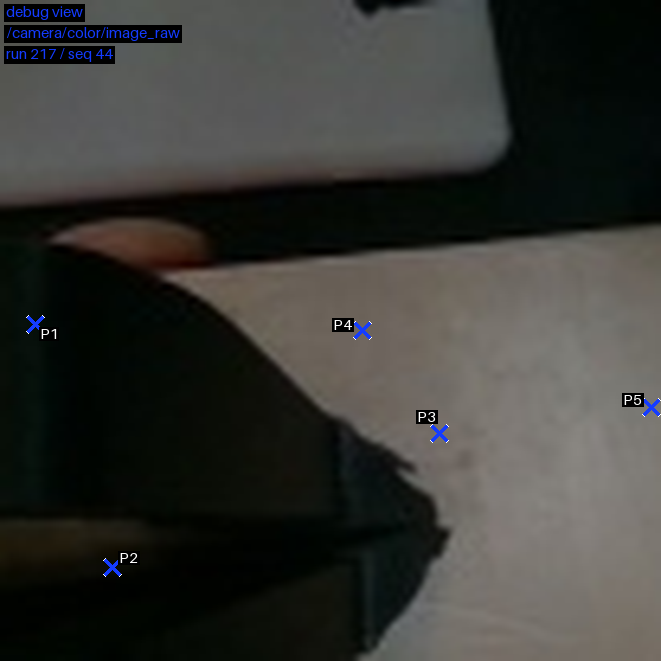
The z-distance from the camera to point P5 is 5.5 in.
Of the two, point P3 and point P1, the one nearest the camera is point P1.
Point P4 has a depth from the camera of 5.2 in.
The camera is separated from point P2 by 4.8 in.
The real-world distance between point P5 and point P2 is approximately 2.3 in.
